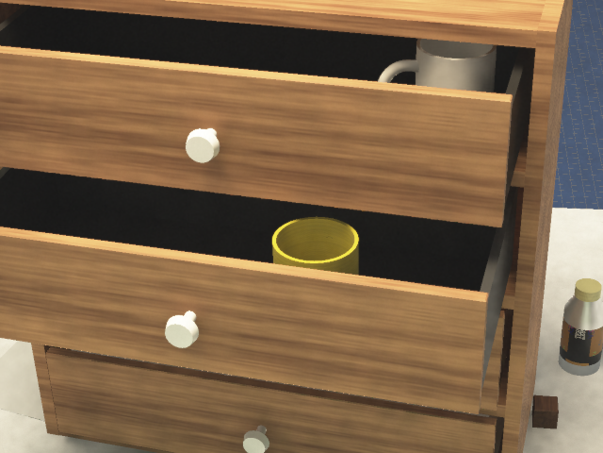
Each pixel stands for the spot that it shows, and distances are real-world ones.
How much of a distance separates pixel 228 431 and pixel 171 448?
3.11 inches

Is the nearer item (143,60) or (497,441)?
(143,60)

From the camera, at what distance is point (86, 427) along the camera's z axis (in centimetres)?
133.3

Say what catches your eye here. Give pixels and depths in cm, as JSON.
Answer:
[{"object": "bottle", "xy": [582, 329], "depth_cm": 140.3}]

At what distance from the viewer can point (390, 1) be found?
1029 mm

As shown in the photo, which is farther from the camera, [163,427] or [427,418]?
[163,427]

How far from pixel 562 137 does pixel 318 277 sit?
2441 millimetres

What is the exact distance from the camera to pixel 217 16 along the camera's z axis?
1.04 m

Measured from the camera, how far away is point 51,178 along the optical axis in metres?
1.23

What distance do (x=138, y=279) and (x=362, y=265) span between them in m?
0.25

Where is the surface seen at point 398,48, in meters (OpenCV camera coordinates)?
(0.092, -0.169, 1.145)

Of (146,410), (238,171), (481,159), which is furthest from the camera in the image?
(146,410)

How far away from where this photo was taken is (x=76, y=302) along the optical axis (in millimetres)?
1020

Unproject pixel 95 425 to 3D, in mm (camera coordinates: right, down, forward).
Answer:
(-227, 219, 1327)

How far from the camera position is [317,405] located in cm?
122.3

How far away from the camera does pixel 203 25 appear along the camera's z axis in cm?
118.9

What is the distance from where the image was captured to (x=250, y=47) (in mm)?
1187

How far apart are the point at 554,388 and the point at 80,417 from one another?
1.806ft
